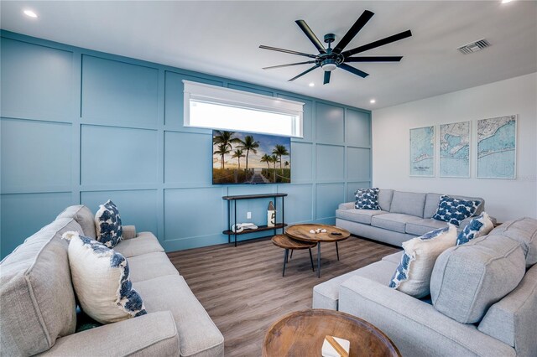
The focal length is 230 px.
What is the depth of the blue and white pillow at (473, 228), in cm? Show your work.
Edges: (456, 244), (493, 222)
Actual size ≈ 31.7 cm
Apparent size = sqrt((493 - 456)^2 + (244 - 222)^2) = 43 px
Depth = focal length * actual size / apparent size = 230 * 31.7 / 43 = 169.6 cm
